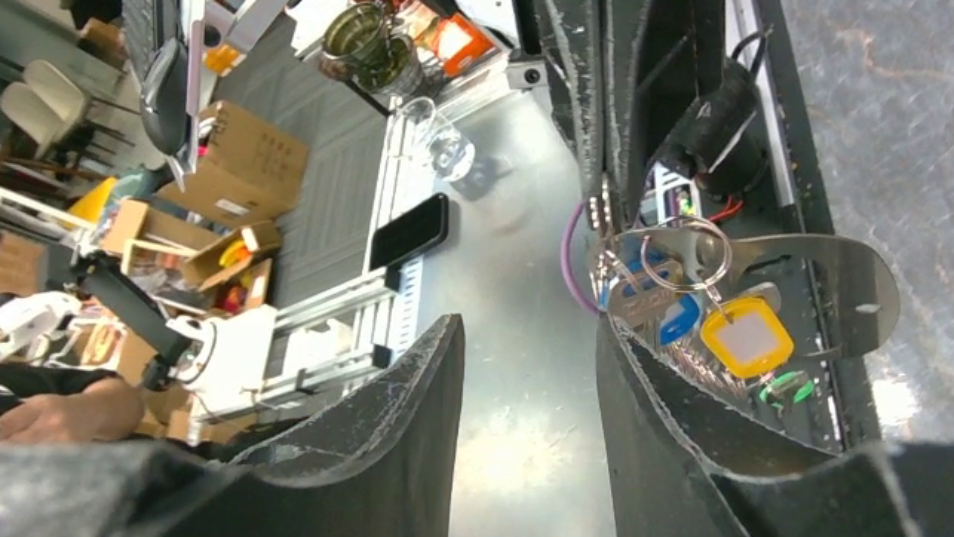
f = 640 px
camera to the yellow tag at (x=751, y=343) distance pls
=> 17.4 centimetres.
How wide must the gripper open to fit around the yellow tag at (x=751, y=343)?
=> 1.9 centimetres.
